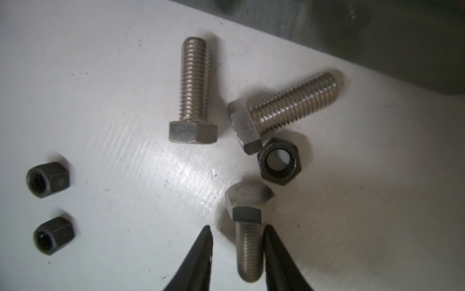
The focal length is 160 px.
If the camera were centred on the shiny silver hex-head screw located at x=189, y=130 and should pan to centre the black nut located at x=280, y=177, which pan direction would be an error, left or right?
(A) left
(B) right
A
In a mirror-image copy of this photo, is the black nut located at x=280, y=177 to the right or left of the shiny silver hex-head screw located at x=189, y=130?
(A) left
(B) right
A
